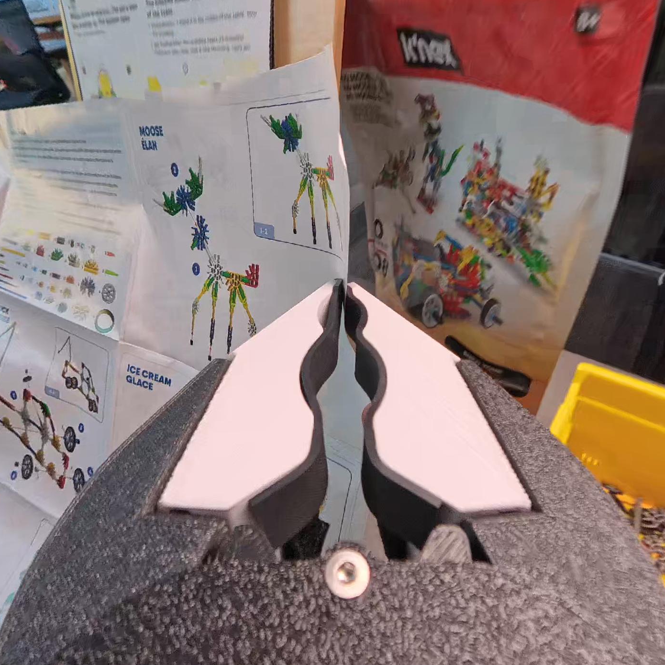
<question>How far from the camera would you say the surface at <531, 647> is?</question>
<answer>~4.5 centimeters</answer>
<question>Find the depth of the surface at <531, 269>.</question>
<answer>~21.2 centimeters</answer>
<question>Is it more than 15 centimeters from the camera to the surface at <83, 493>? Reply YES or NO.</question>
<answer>NO</answer>
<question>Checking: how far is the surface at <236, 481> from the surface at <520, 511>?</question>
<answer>~4.9 centimeters</answer>
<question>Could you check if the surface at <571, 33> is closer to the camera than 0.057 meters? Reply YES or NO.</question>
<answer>NO</answer>
